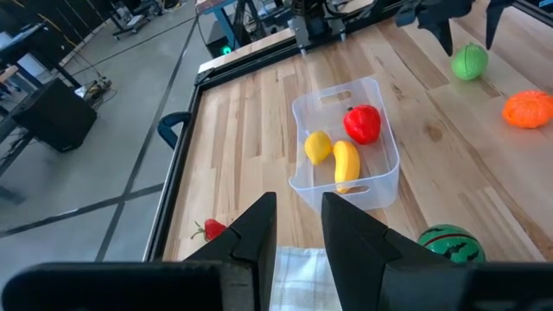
Prompt: Is the gripper's horizontal pixel coordinate larger or smaller than the banana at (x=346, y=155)'s, when x is measured from the right edge of the camera image?
(A) smaller
(B) larger
Response: (B) larger

Prompt: With x increasing rightward, is the step dx from the image centre to the red fruit at (x=361, y=119) positive?
(A) no
(B) yes
Response: (B) yes

Prompt: Is nudging the lemon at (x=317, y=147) to the left in the camera frame the way to close the gap between it and the gripper?
(A) yes
(B) no
Response: (A) yes

